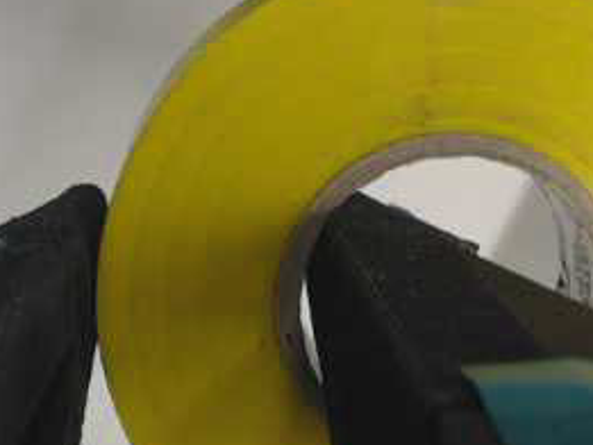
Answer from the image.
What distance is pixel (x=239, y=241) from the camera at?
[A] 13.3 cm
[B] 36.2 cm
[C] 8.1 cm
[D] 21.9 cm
A

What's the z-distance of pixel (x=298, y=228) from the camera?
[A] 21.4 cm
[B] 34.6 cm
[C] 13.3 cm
C

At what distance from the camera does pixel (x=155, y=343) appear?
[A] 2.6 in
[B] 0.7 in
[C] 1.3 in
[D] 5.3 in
D

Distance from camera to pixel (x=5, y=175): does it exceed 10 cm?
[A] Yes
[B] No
A

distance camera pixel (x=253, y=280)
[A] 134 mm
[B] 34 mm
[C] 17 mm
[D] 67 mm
A

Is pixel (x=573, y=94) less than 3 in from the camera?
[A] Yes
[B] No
B

